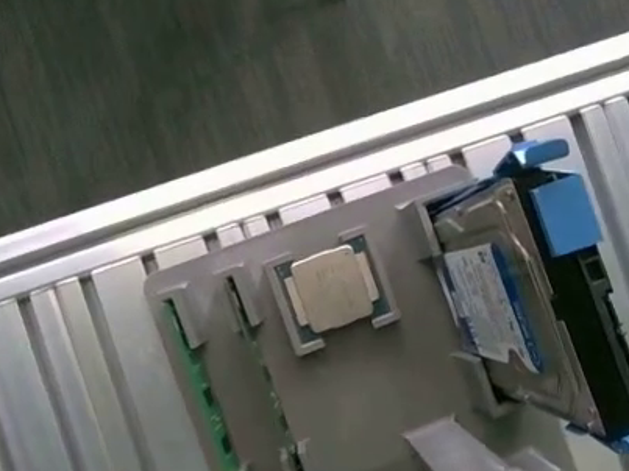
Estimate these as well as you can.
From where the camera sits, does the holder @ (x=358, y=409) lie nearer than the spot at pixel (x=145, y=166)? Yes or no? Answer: Yes
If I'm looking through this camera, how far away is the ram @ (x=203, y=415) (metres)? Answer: 0.338 m
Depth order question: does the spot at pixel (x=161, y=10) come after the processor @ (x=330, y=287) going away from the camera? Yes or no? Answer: Yes
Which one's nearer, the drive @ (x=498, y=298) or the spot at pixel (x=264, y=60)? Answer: The drive @ (x=498, y=298)
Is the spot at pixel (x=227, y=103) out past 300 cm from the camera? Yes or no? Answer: No
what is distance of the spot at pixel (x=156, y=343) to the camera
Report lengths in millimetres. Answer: 366 mm
